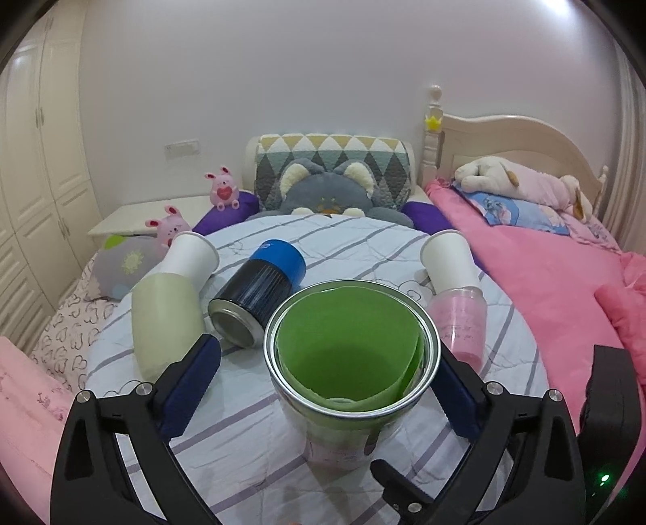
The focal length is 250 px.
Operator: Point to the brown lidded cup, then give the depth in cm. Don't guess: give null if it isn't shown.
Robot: null
